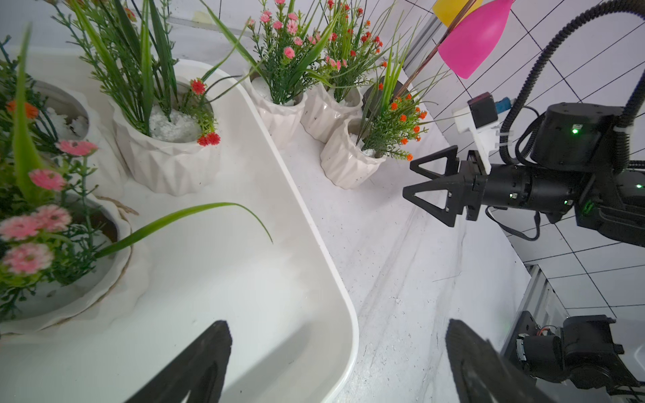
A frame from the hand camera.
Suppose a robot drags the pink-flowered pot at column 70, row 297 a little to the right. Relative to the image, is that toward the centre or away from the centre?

toward the centre

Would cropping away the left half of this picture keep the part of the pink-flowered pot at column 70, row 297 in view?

no

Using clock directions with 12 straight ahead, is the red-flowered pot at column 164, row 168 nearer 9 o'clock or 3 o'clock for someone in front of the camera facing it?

3 o'clock

